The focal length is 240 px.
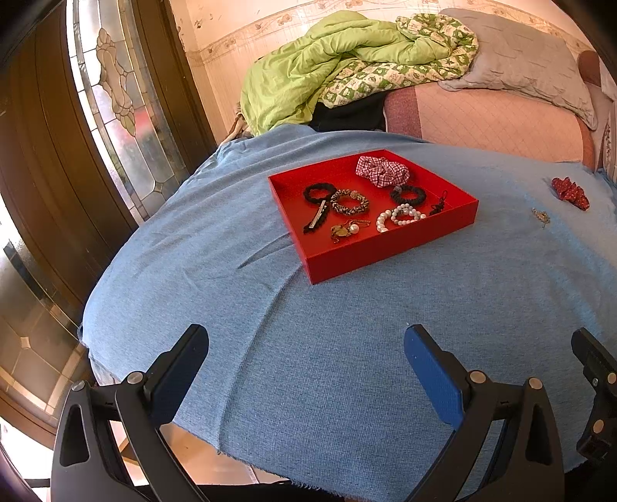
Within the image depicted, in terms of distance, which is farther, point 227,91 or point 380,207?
point 227,91

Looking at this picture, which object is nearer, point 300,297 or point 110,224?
point 300,297

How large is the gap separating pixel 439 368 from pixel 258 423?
143 millimetres

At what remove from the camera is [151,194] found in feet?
2.690

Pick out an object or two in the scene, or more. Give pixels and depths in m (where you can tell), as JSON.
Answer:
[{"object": "leopard band", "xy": [348, 202]}, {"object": "pearl bracelet", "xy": [401, 217]}, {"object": "checked scrunchie", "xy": [382, 170], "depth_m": 0.339}, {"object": "glass door", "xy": [116, 97]}, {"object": "red tray", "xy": [346, 262], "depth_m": 0.231}, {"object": "red dotted scrunchie", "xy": [571, 191]}]

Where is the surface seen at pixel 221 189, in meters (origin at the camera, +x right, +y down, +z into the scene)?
(-0.182, -0.147, 0.467)

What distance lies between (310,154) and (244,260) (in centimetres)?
35.4

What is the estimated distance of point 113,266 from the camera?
363 millimetres

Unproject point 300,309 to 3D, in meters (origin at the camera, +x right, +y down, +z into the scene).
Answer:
(-0.006, 0.047, 0.217)

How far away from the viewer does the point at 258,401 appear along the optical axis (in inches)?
6.30

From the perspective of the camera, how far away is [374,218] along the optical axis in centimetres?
29.9

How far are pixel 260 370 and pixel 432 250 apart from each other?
0.216 m

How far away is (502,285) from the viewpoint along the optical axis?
17.8 cm

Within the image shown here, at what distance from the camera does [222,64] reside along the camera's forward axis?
0.820 metres

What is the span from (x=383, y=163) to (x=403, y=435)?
1.242ft

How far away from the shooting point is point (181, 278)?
0.284 m

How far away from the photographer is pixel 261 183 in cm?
43.8

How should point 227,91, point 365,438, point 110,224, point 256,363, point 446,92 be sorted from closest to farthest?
point 365,438, point 256,363, point 446,92, point 110,224, point 227,91
